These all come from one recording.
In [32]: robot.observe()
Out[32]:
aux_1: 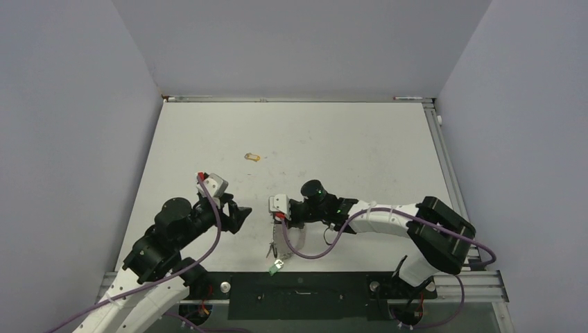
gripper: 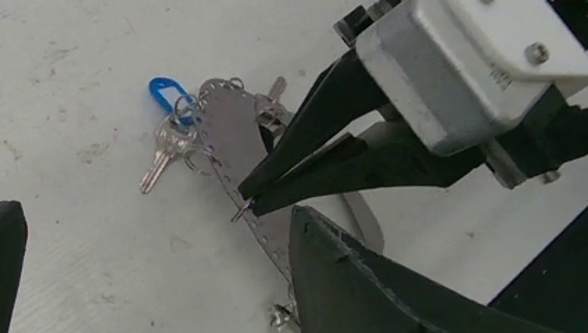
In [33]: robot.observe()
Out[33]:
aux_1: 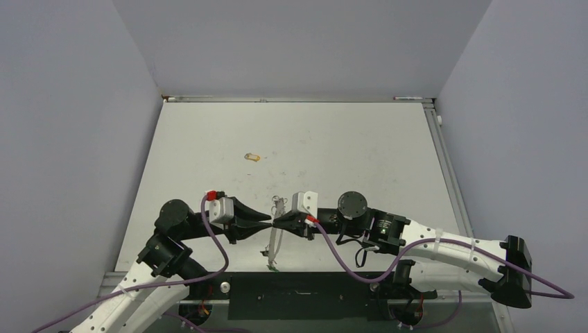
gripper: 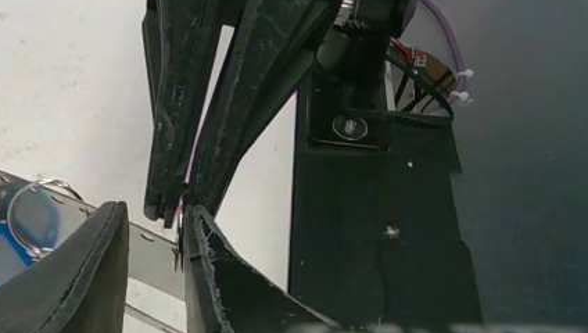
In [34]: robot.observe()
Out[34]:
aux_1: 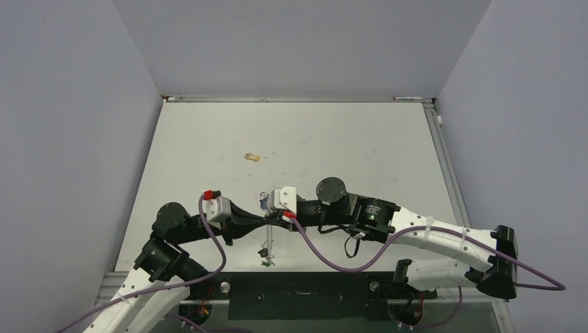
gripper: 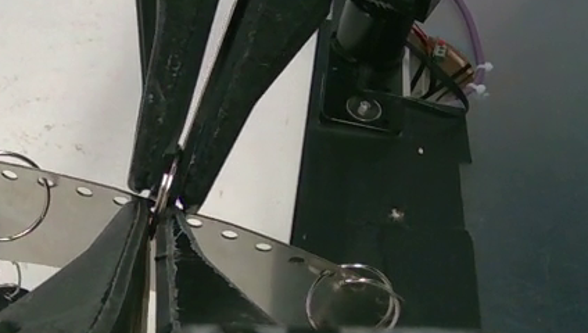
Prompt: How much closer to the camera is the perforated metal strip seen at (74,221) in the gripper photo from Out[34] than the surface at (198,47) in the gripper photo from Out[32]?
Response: 260 mm.

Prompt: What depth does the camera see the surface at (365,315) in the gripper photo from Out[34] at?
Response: About 169 mm.

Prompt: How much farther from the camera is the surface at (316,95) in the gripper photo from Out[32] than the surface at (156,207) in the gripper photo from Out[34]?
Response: 109 mm.

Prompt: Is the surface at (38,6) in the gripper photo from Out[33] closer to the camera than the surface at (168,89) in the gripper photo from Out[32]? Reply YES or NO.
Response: NO.

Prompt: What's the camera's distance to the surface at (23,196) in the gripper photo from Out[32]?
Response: About 341 mm.

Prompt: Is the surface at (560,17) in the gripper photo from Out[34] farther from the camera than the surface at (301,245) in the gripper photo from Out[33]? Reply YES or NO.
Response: YES.

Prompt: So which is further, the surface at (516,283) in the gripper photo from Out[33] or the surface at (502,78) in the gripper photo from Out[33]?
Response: The surface at (502,78) in the gripper photo from Out[33].

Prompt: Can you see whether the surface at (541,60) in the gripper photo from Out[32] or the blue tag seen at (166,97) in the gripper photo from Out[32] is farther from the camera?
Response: The blue tag seen at (166,97) in the gripper photo from Out[32].

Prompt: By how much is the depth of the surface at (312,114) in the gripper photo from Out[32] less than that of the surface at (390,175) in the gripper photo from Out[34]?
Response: 247 mm.

